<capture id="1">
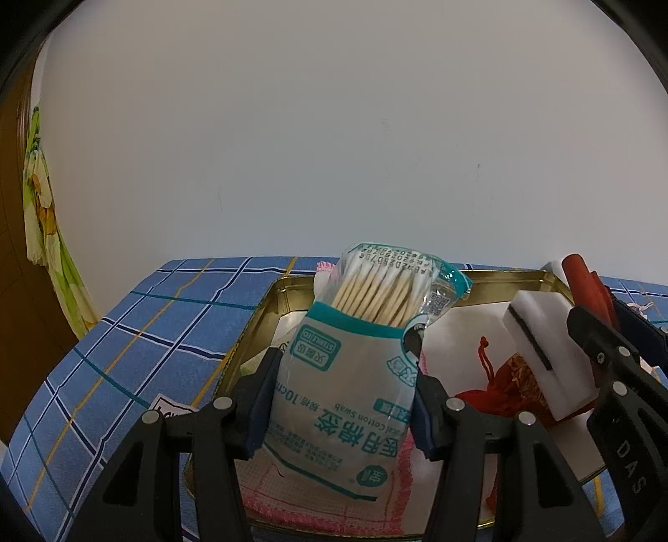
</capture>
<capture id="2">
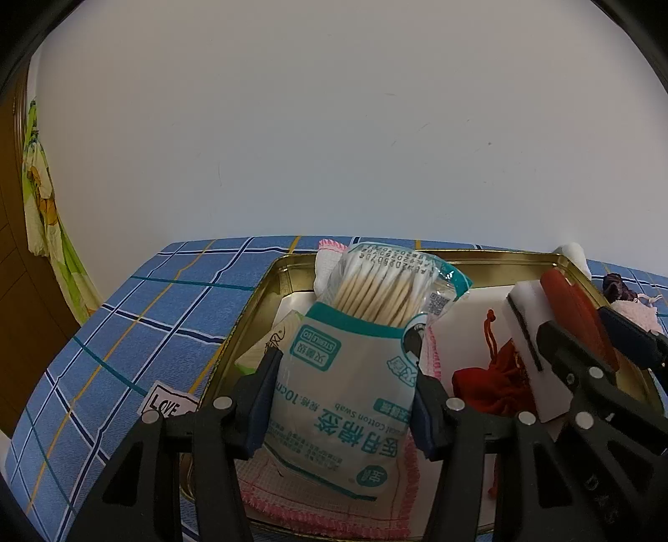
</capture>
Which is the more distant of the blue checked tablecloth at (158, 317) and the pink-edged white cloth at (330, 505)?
the blue checked tablecloth
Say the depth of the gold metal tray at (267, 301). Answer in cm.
20.5 centimetres
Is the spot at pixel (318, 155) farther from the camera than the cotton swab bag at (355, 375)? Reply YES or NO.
YES
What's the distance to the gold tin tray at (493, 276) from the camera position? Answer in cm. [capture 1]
21.5 centimetres
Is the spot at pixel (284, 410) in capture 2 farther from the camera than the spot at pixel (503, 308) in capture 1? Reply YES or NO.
NO
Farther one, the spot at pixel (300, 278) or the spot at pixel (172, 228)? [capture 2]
the spot at pixel (172, 228)
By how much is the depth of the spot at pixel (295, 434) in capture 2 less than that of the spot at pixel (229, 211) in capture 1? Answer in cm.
28.1 centimetres
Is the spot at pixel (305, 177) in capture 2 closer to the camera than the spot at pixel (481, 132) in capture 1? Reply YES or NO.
NO
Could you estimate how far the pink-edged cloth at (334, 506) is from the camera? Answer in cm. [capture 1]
9.4 centimetres
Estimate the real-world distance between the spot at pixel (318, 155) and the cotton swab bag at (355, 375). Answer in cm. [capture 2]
27.9 centimetres
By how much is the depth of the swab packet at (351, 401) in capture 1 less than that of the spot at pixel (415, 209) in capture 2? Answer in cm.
21.4 centimetres
